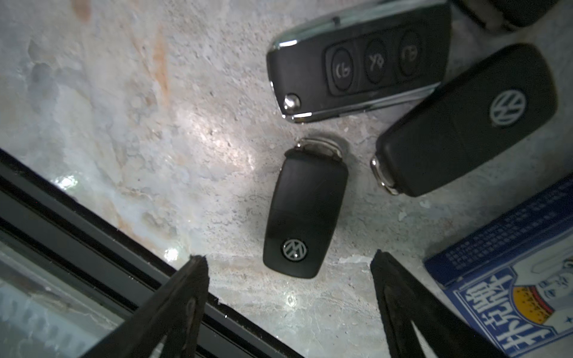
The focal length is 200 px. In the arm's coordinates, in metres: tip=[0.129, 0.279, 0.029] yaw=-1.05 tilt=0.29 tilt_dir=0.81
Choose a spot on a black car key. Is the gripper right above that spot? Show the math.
Black car key: at (496, 103)
Going straight down, the gripper lands at: (291, 275)
Gap right in the image ≈ 0.086 m
Gap up in the image ≈ 0.081 m
Image right, in the arm's axes = (cos(yaw), sin(yaw)) = (cos(-1.05), sin(-1.05)) = (0.498, -0.867)
Image up, in the arm's axes = (-sin(yaw), cos(yaw)) = (0.867, 0.498)
Move = gap right × image right + gap up × image up = 0.086 × (0.498, -0.867) + 0.081 × (0.867, 0.498) = (0.113, -0.034) m
Goal = tip + move = (0.129, 0.279) + (0.113, -0.034) = (0.242, 0.245) m
Distance to move = √(0.113² + (-0.034)²) = 0.118 m
Lined up (within 0.02 m)? 0.118 ≥ 0.02, so no
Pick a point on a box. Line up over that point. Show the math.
Box: at (504, 274)
Going straight down, the gripper lands at: (291, 275)
Gap right in the image ≈ 0.102 m
Gap up in the image ≈ 0.009 m
Image right, in the arm's axes = (cos(yaw), sin(yaw)) = (cos(-1.05), sin(-1.05)) = (0.498, -0.867)
Image up, in the arm's axes = (-sin(yaw), cos(yaw)) = (0.867, 0.498)
Move = gap right × image right + gap up × image up = 0.102 × (0.498, -0.867) + 0.009 × (0.867, 0.498) = (0.059, -0.084) m
Goal = tip + move = (0.129, 0.279) + (0.059, -0.084) = (0.188, 0.195) m
Distance to move = √(0.059² + (-0.084)²) = 0.103 m
Lined up to begin with (within 0.02 m)? 0.103 ≥ 0.02, so no
